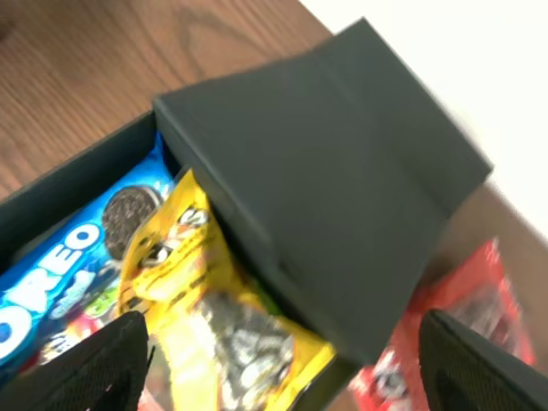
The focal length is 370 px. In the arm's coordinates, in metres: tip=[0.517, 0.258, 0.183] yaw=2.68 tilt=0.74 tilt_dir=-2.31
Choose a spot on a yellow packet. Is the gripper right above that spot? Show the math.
Yellow packet: pixel (244, 359)
Spot straight below the gripper: (224, 322)
Offset right in the image: about 0.013 m
Offset up in the image: about -0.020 m
Image right, in the arm's axes = (cos(yaw), sin(yaw)) = (cos(2.68), sin(2.68)) = (-0.895, 0.445)
Image up, in the arm's axes = (-sin(yaw), cos(yaw)) = (-0.445, -0.895)
Move = offset right * image right + offset up * image up = 0.013 * (-0.895, 0.445) + (-0.020) * (-0.445, -0.895) = (-0.003, 0.024) m
Target = tip + move = (0.517, 0.258) + (-0.003, 0.024) = (0.514, 0.282) m
Distance to move = sqrt((-0.003)^2 + 0.024^2) = 0.024 m
Lined up (within 0.02 m)? 0.024 >= 0.02, so no
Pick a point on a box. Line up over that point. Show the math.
Box: pixel (331, 159)
Spot straight below the gripper: (224, 322)
Offset right in the image: about 0.080 m
Offset up in the image: about 0.121 m
Image right, in the arm's axes = (cos(yaw), sin(yaw)) = (cos(2.68), sin(2.68)) = (-0.895, 0.445)
Image up, in the arm's axes = (-sin(yaw), cos(yaw)) = (-0.445, -0.895)
Move = offset right * image right + offset up * image up = 0.080 * (-0.895, 0.445) + 0.121 * (-0.445, -0.895) = (-0.125, -0.073) m
Target = tip + move = (0.517, 0.258) + (-0.125, -0.073) = (0.392, 0.185) m
Distance to move = sqrt((-0.125)^2 + (-0.073)^2) = 0.145 m
Lined up already (within 0.02 m)? 0.145 >= 0.02, so no
